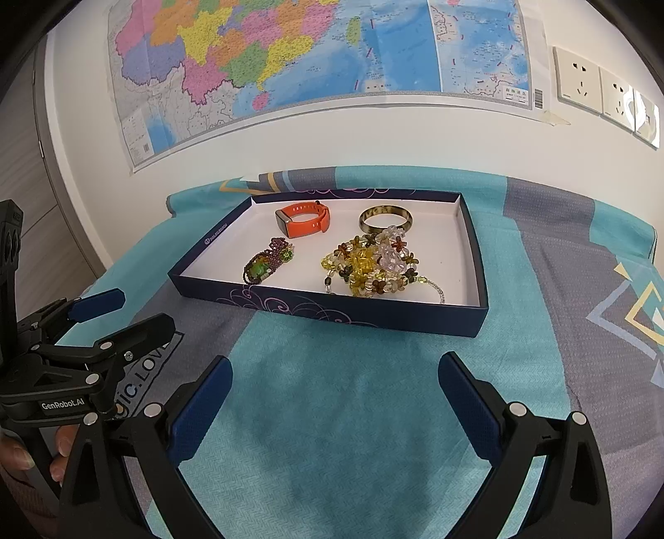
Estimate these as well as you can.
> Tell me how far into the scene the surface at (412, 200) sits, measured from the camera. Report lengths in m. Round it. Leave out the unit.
0.29
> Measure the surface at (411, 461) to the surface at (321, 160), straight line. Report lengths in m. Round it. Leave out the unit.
0.40
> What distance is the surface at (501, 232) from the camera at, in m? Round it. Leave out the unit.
0.24
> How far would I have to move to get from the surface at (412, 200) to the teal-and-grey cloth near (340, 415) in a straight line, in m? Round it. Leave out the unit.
0.25
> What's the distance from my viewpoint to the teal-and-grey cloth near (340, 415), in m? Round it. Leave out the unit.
0.14
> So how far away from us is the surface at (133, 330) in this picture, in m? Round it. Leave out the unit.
0.10
